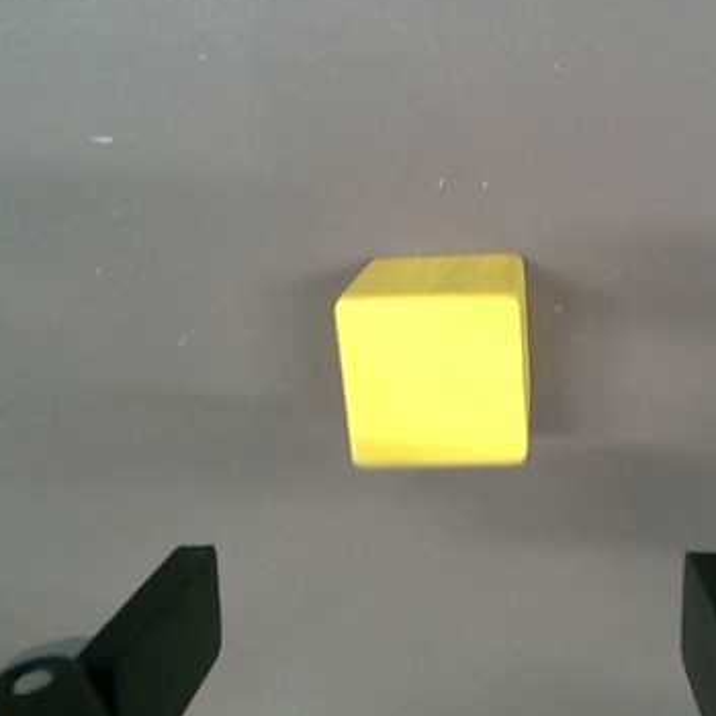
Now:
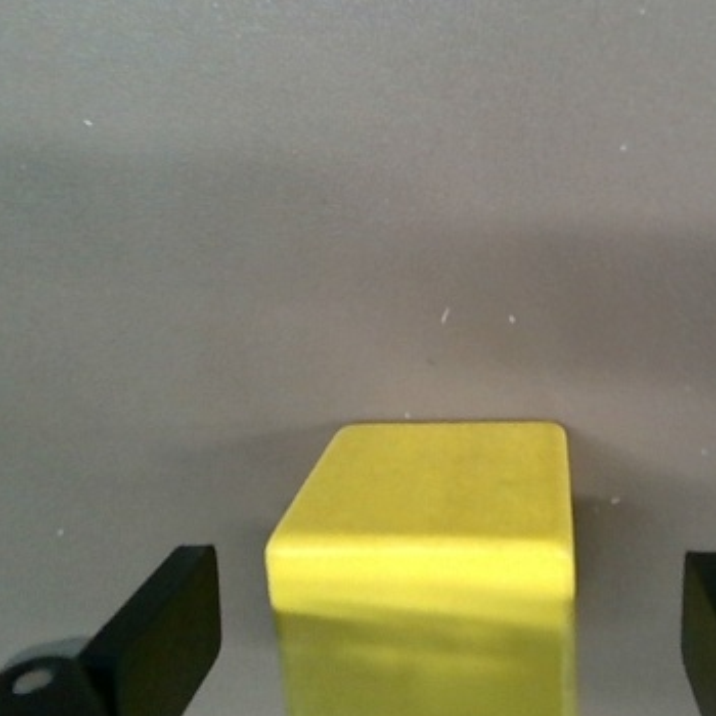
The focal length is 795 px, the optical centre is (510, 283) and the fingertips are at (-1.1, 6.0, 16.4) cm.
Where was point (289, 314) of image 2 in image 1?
[336, 183]
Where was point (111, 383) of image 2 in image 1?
[214, 236]
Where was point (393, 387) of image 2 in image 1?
[407, 232]
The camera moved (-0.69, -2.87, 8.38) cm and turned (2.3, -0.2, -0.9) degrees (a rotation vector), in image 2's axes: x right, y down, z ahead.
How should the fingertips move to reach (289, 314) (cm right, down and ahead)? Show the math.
In image 1: (336, 183)
Lens distortion: small
Corrected for the turn = (336, 183) rotated by (-2.3, 0.2, 0.9) degrees = (341, 213)
Shift in y = 213 − 314 = -101 px
Pixels from centre = 213 − 283 = -70 px
Depth = (focal length × move down − pixels from centre × move ahead) / shift = (795 × (-2.87) − (-70) × 8.38) / (-101) = (-2281.65 − (-586.6)) / (-101) = -1695.05 / (-101) = 16.8 cm
Right of the camera = (x − centre x) × depth / focal length = (289 − 510) × 16.8 / 795 = -4.7 cm
Down from the camera = (y − centre y) × depth / focal length = (314 − 283) × 16.8 / 795 = 0.7 cm
From the fingertips = (right, down, depth) − fingertips = (-4.7, 0.7, 16.8) − (-1.1, 6.0, 16.4) = (-3.6, -5.3, 0.4) cm
Would closing now pinch that exact spot? no
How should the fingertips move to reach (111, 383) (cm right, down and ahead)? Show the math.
In image 1: (214, 236)
Lens distortion: small
Corrected for the turn = (214, 236) rotated by (-2.3, 0.2, 0.9) degrees = (218, 263)
Shift in y = 263 − 383 = -120 px
Pixels from centre = 263 − 283 = -20 px
Depth = (focal length × move down − pixels from centre × move ahead) / shift = (795 × (-2.87) − (-20) × 8.38) / (-120) = (-2281.65 − (-167.6)) / (-120) = -2114.05 / (-120) = 17.6 cm
Right of the camera = (x − centre x) × depth / focal length = (111 − 510) × 17.6 / 795 = -8.8 cm
Down from the camera = (y − centre y) × depth / focal length = (383 − 283) × 17.6 / 795 = 2.2 cm
From the fingertips = (right, down, depth) − fingertips = (-8.8, 2.2, 17.6) − (-1.1, 6.0, 16.4) = (-7.7, -3.8, 1.2) cm
Would closing now pinch that exact spot? no
